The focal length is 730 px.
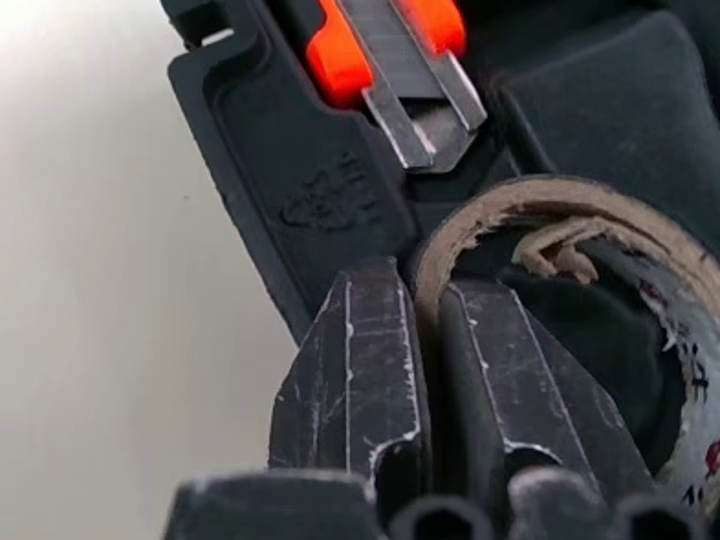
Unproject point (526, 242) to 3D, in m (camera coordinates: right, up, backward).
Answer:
(0.024, 0.004, -0.105)

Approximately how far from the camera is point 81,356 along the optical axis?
136 mm

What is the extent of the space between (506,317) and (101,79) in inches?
4.30

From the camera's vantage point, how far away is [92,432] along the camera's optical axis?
0.433 feet

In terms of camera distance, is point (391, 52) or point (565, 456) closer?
point (565, 456)

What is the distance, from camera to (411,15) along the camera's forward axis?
0.130m

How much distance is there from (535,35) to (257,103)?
0.056 m

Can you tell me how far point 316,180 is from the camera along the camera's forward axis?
0.389 ft

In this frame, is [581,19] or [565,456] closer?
[565,456]

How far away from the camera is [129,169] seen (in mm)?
146

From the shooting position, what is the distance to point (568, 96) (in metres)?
0.124

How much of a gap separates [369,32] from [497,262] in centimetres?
5.0

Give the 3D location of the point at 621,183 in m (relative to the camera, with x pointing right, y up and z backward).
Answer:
(0.043, 0.014, -0.118)

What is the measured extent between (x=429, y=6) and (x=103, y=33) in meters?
0.073

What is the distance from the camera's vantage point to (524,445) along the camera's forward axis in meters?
0.062

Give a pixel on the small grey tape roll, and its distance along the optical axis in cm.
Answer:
[667, 319], 10.7 cm

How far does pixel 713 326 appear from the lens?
0.305 ft

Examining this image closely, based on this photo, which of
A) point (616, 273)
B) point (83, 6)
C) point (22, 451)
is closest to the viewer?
point (616, 273)
